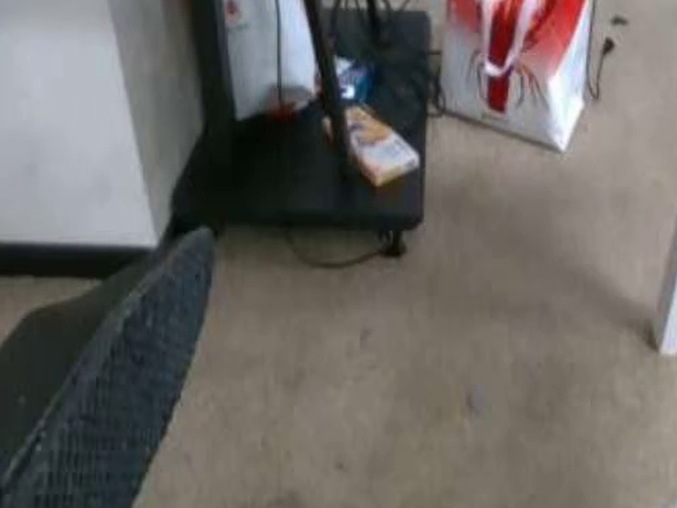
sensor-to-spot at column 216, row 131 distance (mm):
1119
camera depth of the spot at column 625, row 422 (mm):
881
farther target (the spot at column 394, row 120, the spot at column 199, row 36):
spot at column 394, row 120
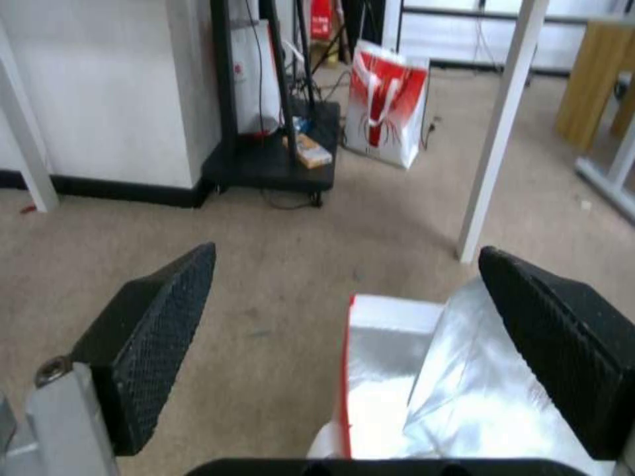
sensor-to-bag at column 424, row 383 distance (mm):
351
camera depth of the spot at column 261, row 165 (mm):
1034
